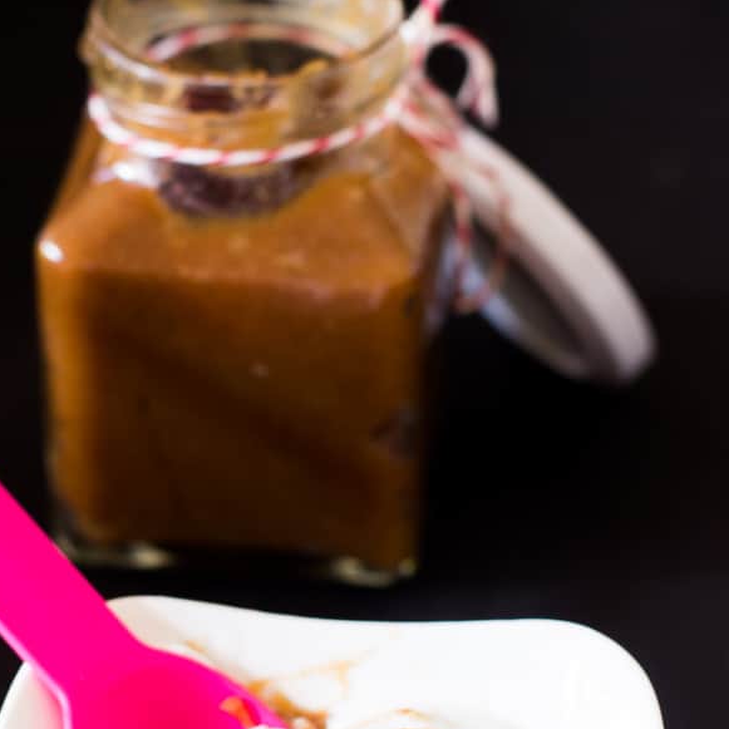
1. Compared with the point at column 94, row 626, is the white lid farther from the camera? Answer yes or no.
Yes.
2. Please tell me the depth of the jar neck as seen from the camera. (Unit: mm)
507 millimeters.
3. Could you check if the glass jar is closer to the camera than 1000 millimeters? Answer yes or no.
Yes.
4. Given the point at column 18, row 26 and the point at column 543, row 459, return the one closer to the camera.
The point at column 543, row 459.
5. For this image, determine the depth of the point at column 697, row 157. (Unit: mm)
635 millimeters.
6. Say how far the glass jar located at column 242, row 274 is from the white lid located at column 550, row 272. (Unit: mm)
78 millimeters.
